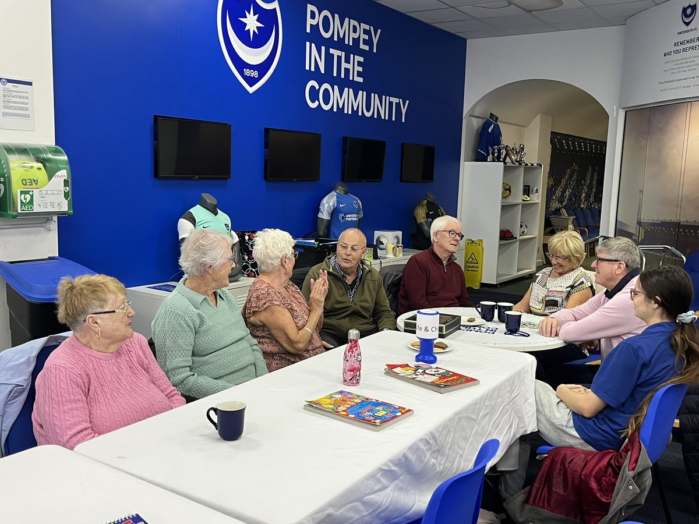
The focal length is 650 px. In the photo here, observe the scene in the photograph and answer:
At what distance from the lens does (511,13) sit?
7.31 meters

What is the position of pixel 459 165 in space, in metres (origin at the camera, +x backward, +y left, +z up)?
(-9.05, -1.55, 1.36)

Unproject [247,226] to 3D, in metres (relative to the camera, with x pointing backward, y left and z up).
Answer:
(-5.72, 0.91, 0.32)

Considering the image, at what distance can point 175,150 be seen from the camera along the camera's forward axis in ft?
16.2

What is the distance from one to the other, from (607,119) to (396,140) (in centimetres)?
791

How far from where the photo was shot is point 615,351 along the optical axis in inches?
96.3

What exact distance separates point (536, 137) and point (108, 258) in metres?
8.40

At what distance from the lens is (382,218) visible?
759 cm

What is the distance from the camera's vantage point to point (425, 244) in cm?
804

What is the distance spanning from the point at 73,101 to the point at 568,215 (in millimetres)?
10617

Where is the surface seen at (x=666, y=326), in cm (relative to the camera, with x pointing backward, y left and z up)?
(-243, -119, -24)

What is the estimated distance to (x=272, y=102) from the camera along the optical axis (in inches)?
231

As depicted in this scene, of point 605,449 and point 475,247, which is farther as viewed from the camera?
point 475,247

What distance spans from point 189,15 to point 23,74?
159 cm

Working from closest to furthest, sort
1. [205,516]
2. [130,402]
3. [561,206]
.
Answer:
[205,516], [130,402], [561,206]

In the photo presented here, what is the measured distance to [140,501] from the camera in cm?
144

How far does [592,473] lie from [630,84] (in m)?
5.80

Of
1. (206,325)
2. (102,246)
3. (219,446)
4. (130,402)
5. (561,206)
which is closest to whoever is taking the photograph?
(219,446)

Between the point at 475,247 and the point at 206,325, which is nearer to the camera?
the point at 206,325

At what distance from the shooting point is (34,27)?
150 inches

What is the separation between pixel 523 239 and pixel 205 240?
26.4ft

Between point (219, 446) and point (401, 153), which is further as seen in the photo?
point (401, 153)

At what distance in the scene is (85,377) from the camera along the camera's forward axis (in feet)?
6.86
